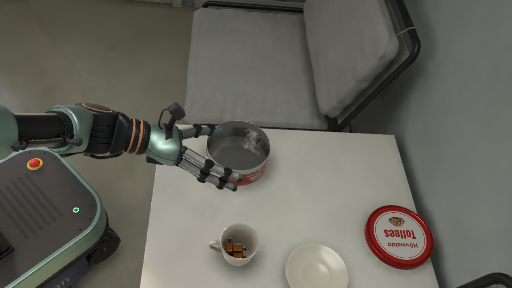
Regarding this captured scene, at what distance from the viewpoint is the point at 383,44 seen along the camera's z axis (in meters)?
1.267

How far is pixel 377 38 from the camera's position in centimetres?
129.1

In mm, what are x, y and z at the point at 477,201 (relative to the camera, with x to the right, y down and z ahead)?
(512, 133, 1016)

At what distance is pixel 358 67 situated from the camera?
133.6 cm

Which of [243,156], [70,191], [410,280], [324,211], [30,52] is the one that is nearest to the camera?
[410,280]

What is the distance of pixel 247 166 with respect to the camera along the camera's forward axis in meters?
1.293

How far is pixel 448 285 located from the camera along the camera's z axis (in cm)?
112.1

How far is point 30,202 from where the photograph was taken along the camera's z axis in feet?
4.472

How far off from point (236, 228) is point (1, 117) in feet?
2.221

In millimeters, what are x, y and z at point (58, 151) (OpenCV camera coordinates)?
(-289, 11, 643)

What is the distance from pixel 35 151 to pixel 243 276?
2.856 ft

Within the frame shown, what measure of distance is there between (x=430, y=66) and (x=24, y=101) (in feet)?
5.460

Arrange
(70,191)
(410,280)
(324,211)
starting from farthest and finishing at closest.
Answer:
1. (70,191)
2. (324,211)
3. (410,280)

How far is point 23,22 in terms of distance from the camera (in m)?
2.262

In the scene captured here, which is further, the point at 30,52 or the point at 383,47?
the point at 30,52

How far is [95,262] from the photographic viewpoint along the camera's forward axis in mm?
1484

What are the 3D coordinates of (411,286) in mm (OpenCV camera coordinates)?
(396, 363, 1119)

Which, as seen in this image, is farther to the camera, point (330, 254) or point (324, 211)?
point (324, 211)

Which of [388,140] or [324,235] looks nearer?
[324,235]

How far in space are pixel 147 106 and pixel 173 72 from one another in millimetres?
255

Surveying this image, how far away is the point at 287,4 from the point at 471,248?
183.3cm

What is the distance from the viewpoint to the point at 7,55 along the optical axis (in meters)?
2.102

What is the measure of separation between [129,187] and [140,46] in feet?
2.803
